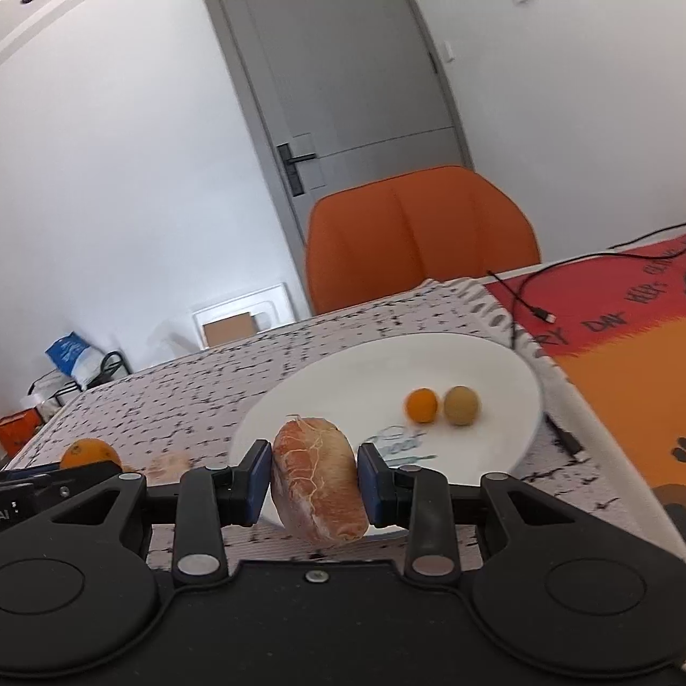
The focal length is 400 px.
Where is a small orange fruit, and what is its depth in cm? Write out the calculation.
Location: (422, 405)
Edges: (403, 406), (439, 406)
Size in pixels = 439 - 403 = 36 px
Real size ≈ 2.5 cm
Depth = focal length × real size / size in pixels = 400 × 2.5 / 36 = 27.8 cm
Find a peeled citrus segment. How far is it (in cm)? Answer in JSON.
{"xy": [319, 478], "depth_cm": 11.7}
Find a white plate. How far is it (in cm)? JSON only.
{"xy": [349, 375], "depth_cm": 32.9}
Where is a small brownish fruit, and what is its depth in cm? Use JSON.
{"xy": [461, 406], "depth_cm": 24.7}
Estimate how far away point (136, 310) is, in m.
1.850
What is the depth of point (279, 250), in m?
1.730
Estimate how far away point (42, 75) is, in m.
1.311
